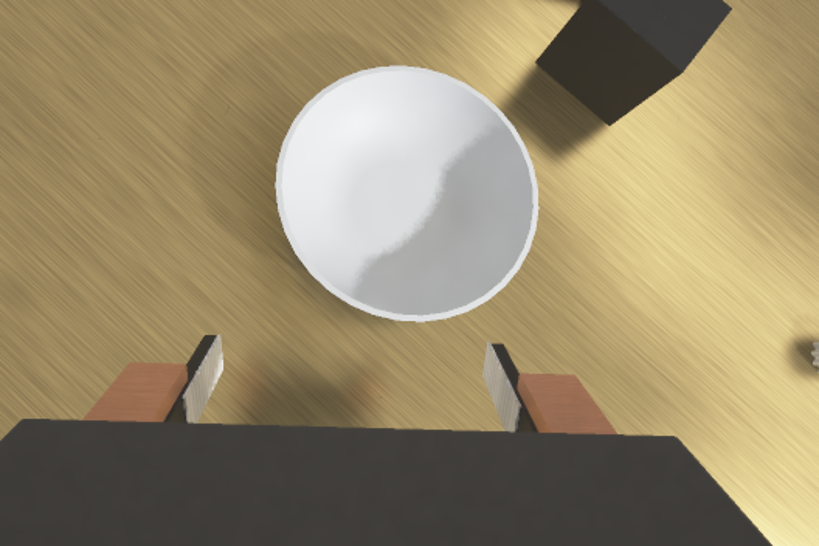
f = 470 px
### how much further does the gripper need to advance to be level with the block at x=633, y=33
~15.3 centimeters

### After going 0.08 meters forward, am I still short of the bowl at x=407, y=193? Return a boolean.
true

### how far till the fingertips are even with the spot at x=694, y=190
~17.7 centimeters

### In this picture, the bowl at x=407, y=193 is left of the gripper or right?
right

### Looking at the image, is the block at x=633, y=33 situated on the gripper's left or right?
right

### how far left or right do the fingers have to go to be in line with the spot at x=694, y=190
right: 21.7 centimeters

